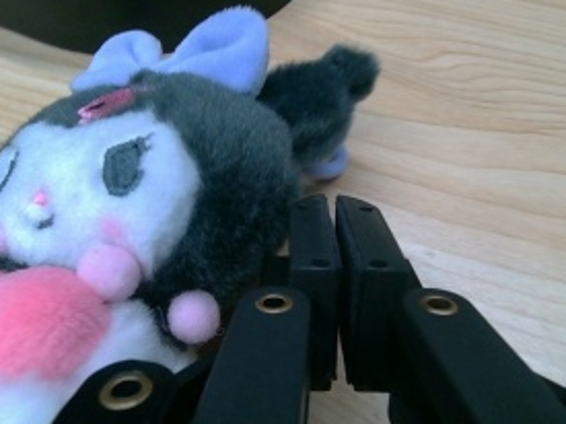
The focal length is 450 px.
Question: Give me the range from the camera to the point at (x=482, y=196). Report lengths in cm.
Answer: The camera is 13.3 cm from the point at (x=482, y=196).

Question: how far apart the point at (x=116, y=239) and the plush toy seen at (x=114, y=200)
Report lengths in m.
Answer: roughly 0.007 m

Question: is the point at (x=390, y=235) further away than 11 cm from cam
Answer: No

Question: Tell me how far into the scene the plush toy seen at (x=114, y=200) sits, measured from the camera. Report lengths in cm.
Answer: 7.8 cm, roughly.

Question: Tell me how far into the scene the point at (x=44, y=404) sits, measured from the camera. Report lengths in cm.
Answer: 5.5 cm from the camera.

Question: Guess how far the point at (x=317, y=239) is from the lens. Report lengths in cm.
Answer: Approximately 8.3 cm.

